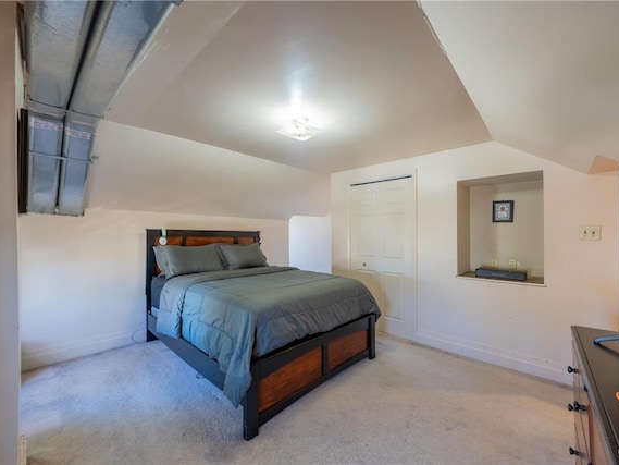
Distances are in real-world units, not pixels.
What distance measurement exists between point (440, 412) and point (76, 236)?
3554mm

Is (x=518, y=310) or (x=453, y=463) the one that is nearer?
(x=453, y=463)

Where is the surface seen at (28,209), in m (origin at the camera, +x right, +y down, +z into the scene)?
(-2.38, -0.19, 2.38)

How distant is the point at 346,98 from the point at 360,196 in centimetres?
198

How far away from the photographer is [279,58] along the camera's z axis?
135 cm

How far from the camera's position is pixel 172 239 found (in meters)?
3.40

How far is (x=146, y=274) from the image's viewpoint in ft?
10.6

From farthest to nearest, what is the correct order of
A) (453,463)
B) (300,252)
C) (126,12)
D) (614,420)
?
(300,252) → (453,463) → (126,12) → (614,420)

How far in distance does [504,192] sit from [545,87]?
7.22 ft

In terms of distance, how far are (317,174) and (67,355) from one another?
338cm

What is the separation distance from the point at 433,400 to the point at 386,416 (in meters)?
0.44

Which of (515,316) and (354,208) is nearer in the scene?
(515,316)

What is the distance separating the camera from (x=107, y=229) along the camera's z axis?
2991 mm

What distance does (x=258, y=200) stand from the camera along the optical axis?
13.1 ft

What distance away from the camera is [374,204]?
11.5 feet

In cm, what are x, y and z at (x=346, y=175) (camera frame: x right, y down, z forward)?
(50, -76, 379)

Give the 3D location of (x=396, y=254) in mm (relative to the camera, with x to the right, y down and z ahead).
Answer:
(1035, 257, 3336)

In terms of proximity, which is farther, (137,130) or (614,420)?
(137,130)

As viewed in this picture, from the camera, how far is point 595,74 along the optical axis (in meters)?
0.95

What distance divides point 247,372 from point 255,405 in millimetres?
247

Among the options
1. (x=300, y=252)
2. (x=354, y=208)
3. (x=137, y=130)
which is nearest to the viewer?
(x=137, y=130)

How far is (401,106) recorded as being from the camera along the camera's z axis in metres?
1.87

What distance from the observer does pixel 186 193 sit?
3.25m
